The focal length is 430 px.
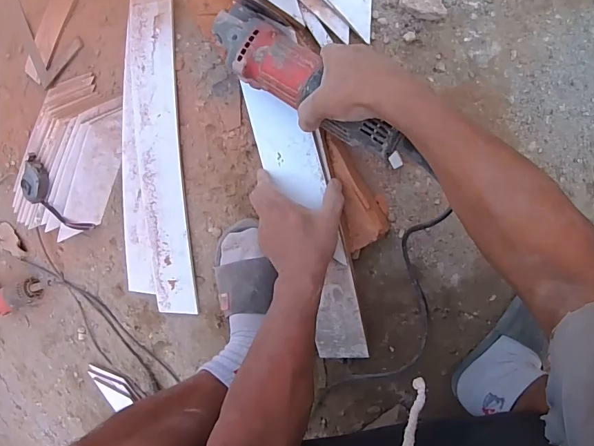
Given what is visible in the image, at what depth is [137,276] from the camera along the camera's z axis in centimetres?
68.2

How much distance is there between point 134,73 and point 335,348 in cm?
49.7

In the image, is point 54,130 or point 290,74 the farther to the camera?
point 54,130

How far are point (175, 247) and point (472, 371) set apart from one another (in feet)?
1.56

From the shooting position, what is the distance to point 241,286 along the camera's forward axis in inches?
22.51

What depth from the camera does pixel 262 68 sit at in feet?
1.34

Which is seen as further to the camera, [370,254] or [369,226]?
[370,254]

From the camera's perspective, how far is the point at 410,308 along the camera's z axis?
1.867 ft

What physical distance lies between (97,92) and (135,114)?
137 mm

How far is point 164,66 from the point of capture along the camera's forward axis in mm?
576

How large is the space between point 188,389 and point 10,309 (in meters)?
0.68

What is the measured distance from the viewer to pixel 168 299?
2.238 ft

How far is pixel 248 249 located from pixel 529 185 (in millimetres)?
399

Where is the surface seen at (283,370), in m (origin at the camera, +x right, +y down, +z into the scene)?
(-0.013, 0.139, 0.384)

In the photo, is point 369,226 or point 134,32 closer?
point 369,226

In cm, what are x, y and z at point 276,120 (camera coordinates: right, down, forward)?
(-2.4, -12.0, 49.1)

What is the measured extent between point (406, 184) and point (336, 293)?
0.538 feet

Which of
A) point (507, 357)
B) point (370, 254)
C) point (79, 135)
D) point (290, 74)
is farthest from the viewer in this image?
point (79, 135)

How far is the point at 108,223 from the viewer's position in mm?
722

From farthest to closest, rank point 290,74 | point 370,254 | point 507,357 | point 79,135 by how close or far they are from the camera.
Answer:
point 79,135 → point 370,254 → point 507,357 → point 290,74

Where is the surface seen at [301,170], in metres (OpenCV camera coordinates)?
(0.005, -0.061, 0.496)

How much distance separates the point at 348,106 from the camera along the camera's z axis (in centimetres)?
34.8

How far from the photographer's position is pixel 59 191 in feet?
2.20
